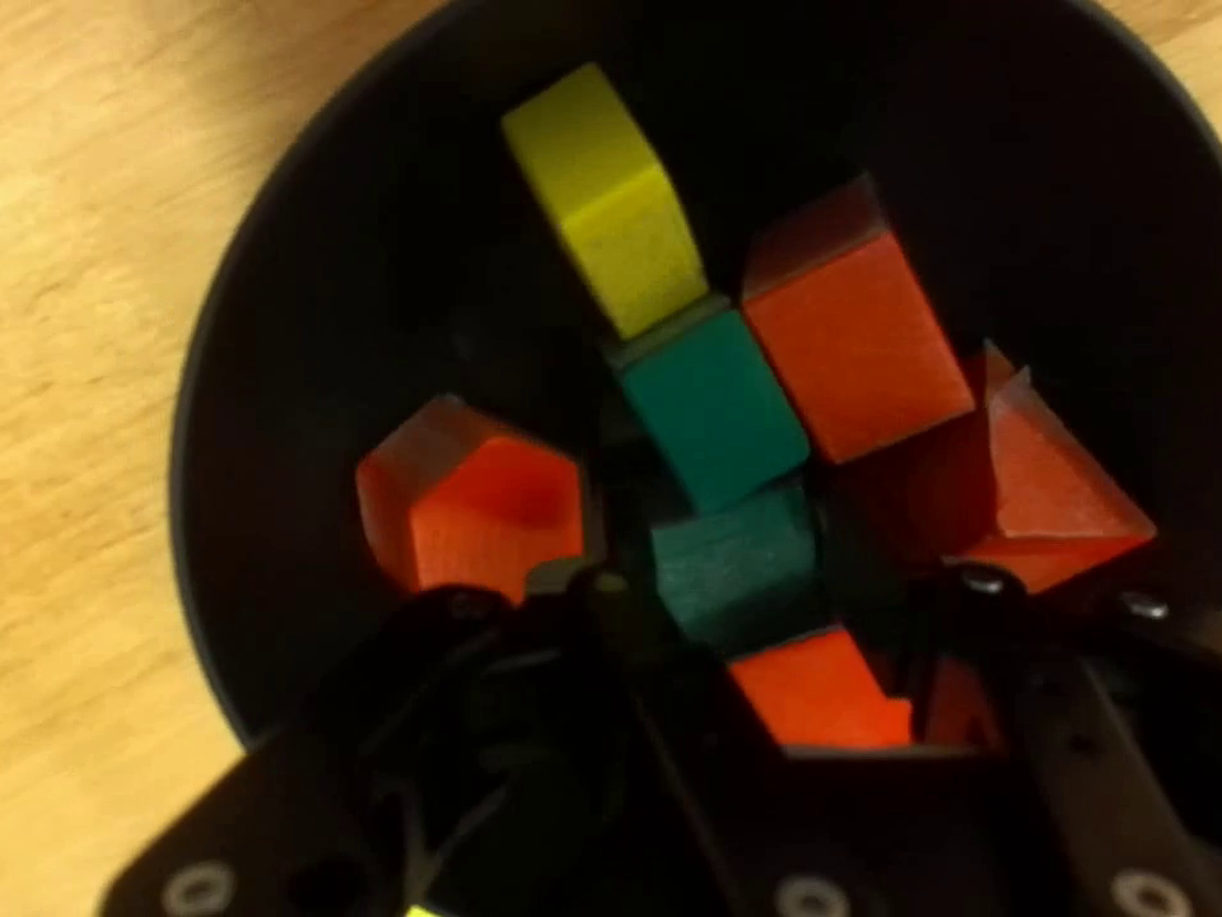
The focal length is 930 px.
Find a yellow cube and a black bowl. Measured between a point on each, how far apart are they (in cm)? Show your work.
Yellow cube: at (589, 163), depth ~ 14.0 cm
Black bowl: at (1105, 224), depth ~ 15.3 cm
Gap in the image plane ~ 8.5 cm
Depth gap = 15.3 - 14.0 = 1.3 cm
Total distance = sqrt(gap in the image plane**2 + depth gap**2) = sqrt(8.5**2 + 1.3**2) = 8.6 cm
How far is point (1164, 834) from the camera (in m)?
0.074
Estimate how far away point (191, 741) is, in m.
0.223
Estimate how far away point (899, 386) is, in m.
0.161
